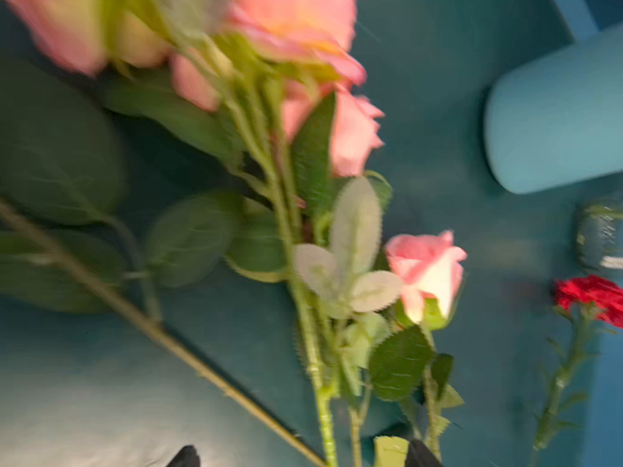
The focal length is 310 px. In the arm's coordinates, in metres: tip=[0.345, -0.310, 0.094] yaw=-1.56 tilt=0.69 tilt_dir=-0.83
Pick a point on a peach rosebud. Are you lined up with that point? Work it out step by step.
Peach rosebud: pixel (293, 12)
Where the gripper would land if lowered straight down: (225, 371)
Gap right in the picture ≈ 0.005 m
Gap up in the picture ≈ 0.131 m
Picture right, in the arm's axes = (cos(yaw), sin(yaw)) = (cos(-1.56), sin(-1.56)) = (0.011, -1.000)
Picture up, in the arm's axes = (-sin(yaw), cos(yaw)) = (1.000, 0.011)
Move = gap right × picture right + gap up × picture up = 0.005 × (0.011, -1.000) + 0.131 × (1.000, 0.011) = (0.131, -0.004) m
Goal = tip + move = (0.345, -0.310) + (0.131, -0.004) = (0.476, -0.314) m
Length of the move = √(0.131² + (-0.004)²) = 0.131 m
Lined up (within 0.02 m)? 0.131 ≥ 0.02, so no
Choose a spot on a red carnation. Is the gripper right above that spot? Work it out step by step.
Red carnation: pixel (597, 290)
Where the gripper would land if lowered straight down: (225, 371)
Gap right in the picture ≈ 0.364 m
Gap up in the picture ≈ 0.025 m
Picture right, in the arm's axes = (cos(yaw), sin(yaw)) = (cos(-1.56), sin(-1.56)) = (0.011, -1.000)
Picture up, in the arm's axes = (-sin(yaw), cos(yaw)) = (1.000, 0.011)
Move = gap right × picture right + gap up × picture up = 0.364 × (0.011, -1.000) + 0.025 × (1.000, 0.011) = (0.029, -0.364) m
Goal = tip + move = (0.345, -0.310) + (0.029, -0.364) = (0.374, -0.674) m
Length of the move = √(0.029² + (-0.364)²) = 0.365 m
Lined up (within 0.02 m)? 0.365 ≥ 0.02, so no
